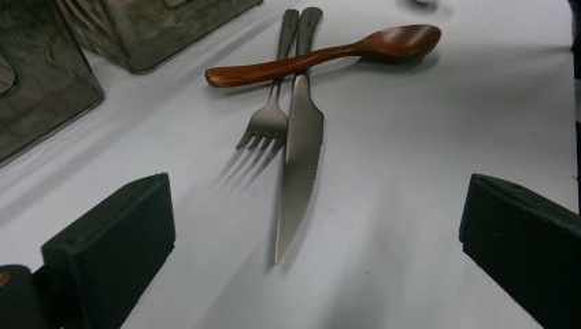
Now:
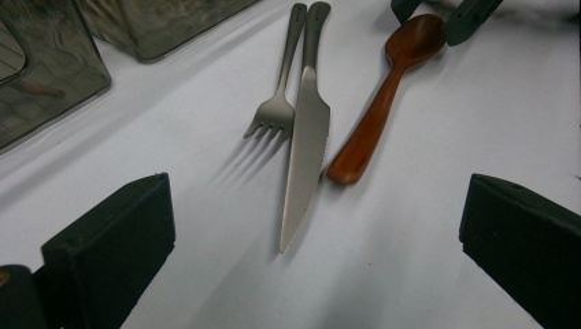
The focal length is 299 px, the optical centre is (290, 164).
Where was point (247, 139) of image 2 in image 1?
[241, 149]
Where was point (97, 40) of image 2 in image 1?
[88, 53]
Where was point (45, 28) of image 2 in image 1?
[35, 44]
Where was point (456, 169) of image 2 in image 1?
[452, 173]
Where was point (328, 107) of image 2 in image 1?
[321, 114]
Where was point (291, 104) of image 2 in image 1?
[284, 112]
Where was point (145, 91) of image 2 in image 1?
[138, 103]
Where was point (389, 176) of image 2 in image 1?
[385, 182]
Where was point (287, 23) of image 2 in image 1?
[279, 30]
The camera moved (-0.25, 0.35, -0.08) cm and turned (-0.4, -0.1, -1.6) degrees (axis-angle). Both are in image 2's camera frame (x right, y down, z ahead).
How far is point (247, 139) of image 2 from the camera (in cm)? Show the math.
Same point in image 1: (241, 149)
Lens distortion: small
Corrected for the turn = (241, 149) rotated by (0.4, 0.1, 1.6) degrees = (242, 146)
Parallax in y = 146 - 139 = 7 px, too small to triangulate
Estimated depth: about 16.9 cm
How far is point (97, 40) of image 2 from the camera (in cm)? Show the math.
Same point in image 1: (88, 53)
Lens distortion: small
Corrected for the turn = (88, 53) rotated by (0.4, 0.1, 1.6) degrees = (91, 45)
Parallax in x = 91 - 97 = -6 px, too small to triangulate
Estimated depth: about 21.2 cm
